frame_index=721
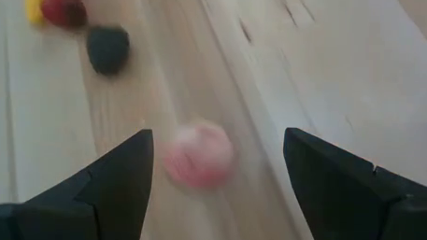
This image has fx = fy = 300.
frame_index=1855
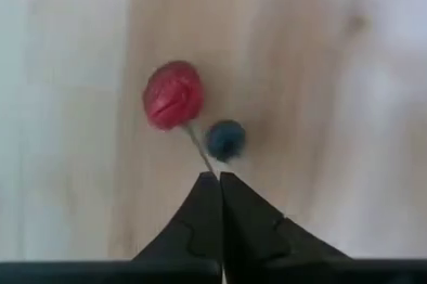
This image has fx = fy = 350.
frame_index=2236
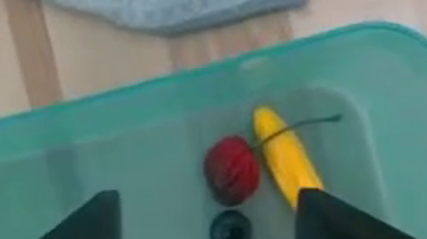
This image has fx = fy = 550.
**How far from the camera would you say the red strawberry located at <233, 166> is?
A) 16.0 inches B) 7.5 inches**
B

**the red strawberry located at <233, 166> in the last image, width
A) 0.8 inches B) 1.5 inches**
A

